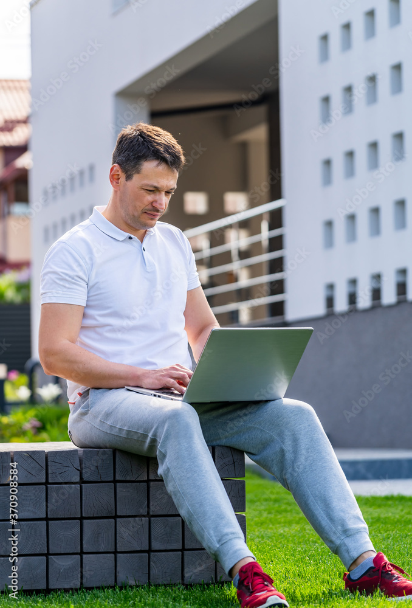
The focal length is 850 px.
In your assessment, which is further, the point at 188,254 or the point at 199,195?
the point at 199,195

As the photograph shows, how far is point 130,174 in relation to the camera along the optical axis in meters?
2.89

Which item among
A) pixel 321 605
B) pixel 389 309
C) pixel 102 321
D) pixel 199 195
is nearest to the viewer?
pixel 321 605

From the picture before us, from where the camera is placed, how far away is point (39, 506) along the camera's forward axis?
2.61 meters

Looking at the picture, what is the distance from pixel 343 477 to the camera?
2.59 meters

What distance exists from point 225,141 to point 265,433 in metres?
11.5

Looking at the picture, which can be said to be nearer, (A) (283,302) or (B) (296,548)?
(B) (296,548)

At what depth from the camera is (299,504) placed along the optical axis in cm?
262

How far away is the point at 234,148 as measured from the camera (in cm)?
1387

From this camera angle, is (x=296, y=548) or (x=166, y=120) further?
(x=166, y=120)

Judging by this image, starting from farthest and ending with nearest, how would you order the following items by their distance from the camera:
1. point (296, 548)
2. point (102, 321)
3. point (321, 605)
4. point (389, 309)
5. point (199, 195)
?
point (199, 195) > point (389, 309) > point (296, 548) > point (102, 321) > point (321, 605)

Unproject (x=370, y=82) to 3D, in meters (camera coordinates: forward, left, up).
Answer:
(6.60, -1.29, 1.72)

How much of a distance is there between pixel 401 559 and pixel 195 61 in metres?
7.36

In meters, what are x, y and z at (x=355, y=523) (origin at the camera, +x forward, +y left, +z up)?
(2.49, -0.44, -0.64)

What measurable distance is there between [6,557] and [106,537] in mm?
305

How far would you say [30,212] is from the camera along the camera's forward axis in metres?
13.8

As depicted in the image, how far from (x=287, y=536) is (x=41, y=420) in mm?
3941

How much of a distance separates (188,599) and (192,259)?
1.27m

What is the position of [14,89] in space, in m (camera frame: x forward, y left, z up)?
(31.86, 7.21, 8.06)

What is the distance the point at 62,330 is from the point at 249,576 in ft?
3.19

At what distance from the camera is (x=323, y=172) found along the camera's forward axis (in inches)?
281

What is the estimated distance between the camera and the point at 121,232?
2.96m

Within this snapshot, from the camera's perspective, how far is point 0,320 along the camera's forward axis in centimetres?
1706
